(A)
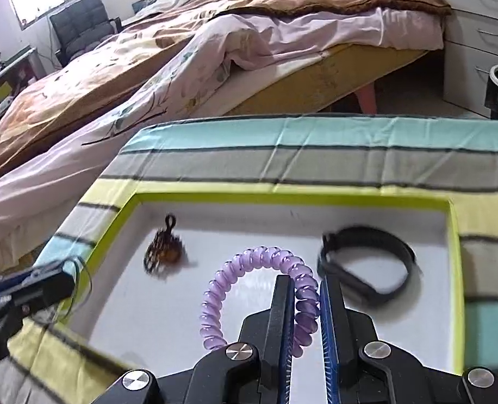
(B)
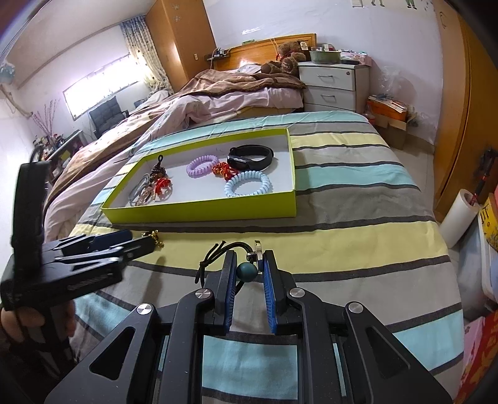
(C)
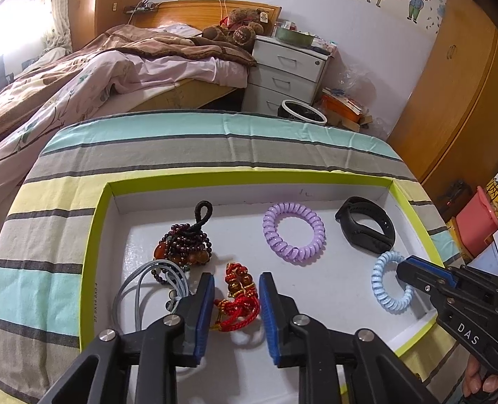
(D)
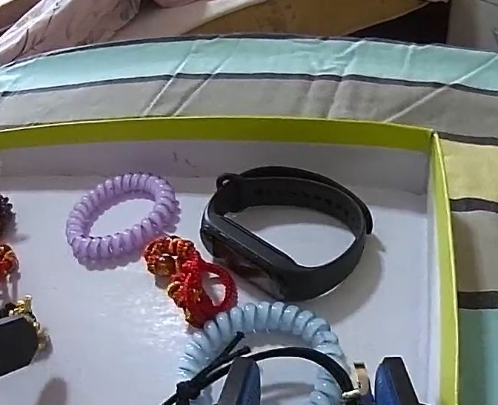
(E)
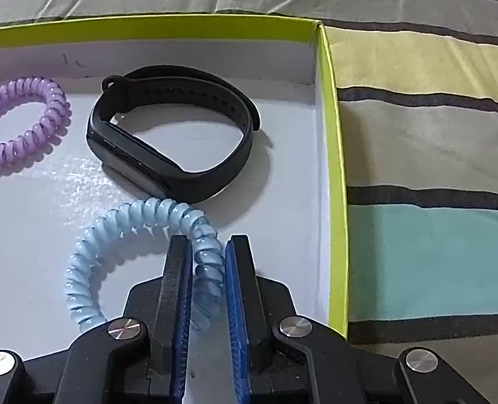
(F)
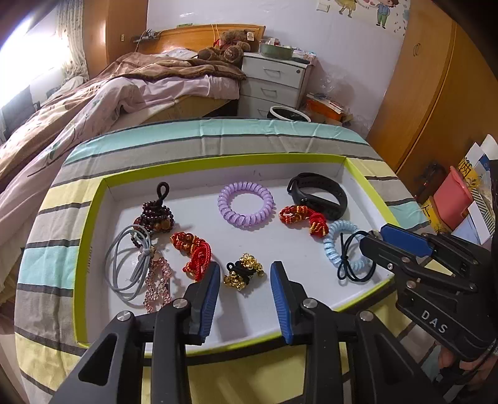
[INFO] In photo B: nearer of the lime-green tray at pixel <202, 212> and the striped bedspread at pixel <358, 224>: The striped bedspread.
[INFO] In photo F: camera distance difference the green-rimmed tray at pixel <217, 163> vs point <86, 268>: 3.0 inches.
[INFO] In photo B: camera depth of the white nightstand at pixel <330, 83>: 36.3 inches.
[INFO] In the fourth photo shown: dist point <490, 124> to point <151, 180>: 7.1 inches.
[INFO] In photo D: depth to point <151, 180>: 8.4 inches.
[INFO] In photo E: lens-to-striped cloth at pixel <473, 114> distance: 6.5 inches.
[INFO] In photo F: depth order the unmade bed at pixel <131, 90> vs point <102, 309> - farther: The unmade bed at pixel <131, 90>.
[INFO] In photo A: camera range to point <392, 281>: 8.0 inches.
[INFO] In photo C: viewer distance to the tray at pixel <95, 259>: 3.9 inches.
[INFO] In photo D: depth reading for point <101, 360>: 6.1 inches.
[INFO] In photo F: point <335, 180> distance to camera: 8.9 inches.
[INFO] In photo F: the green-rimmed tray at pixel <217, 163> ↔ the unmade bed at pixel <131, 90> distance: 24.4 inches.
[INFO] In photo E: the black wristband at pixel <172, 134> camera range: 6.3 inches.
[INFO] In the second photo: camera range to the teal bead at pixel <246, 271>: 4.5 inches.
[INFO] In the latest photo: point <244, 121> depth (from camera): 11.4 inches.
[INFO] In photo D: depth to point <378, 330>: 5.8 inches.
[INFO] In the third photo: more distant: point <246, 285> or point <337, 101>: Point <337, 101>.
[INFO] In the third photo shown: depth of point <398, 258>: 6.2 inches.
